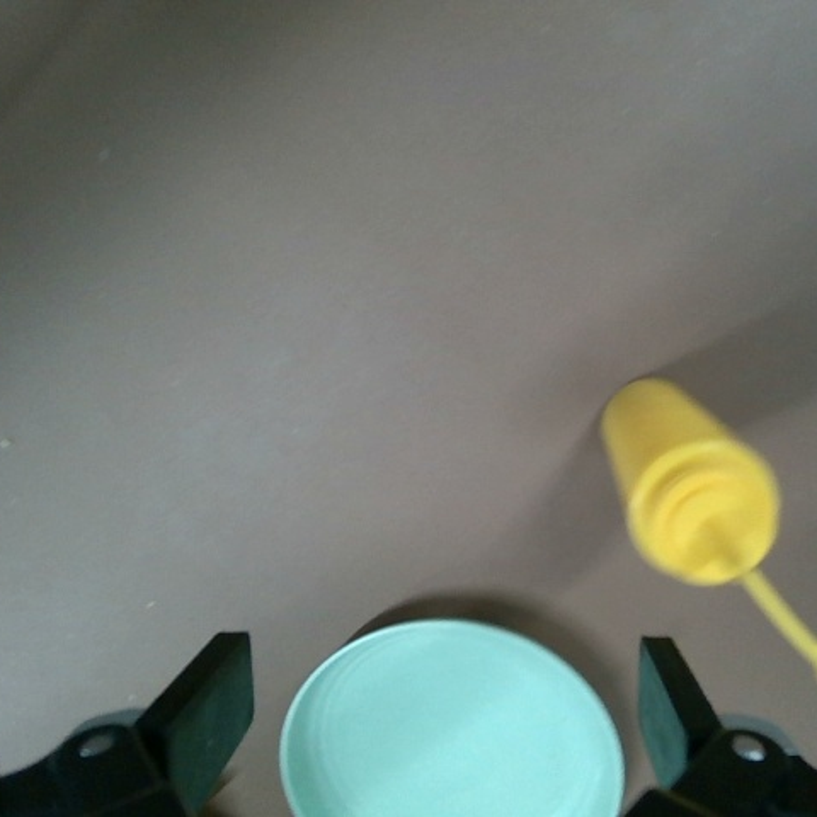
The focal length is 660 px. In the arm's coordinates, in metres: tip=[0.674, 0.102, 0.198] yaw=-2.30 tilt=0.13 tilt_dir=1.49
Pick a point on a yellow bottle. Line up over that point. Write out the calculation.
Yellow bottle: at (698, 492)
Where the gripper would land: (509, 449)
Error right in the picture ≈ 0.070 m
Error up in the picture ≈ 0.025 m (as if seen from straight overhead; perspective puts the point's pixel below the landing spot)
Picture right, in the arm's axes = (cos(yaw), sin(yaw)) = (cos(-2.30), sin(-2.30)) = (-0.666, -0.746)
Picture up, in the arm's axes = (-sin(yaw), cos(yaw)) = (0.746, -0.666)
Move = error right × picture right + error up × picture up = 0.070 × (-0.666, -0.746) + 0.025 × (0.746, -0.666) = (-0.028, -0.069) m
New position = tip + move = (0.674, 0.102) + (-0.028, -0.069) = (0.646, 0.033) m
Length of the move = √((-0.028)² + (-0.069)²) = 0.074 m
Lined up already (within 0.02 m)? 0.074 ≥ 0.02, so no
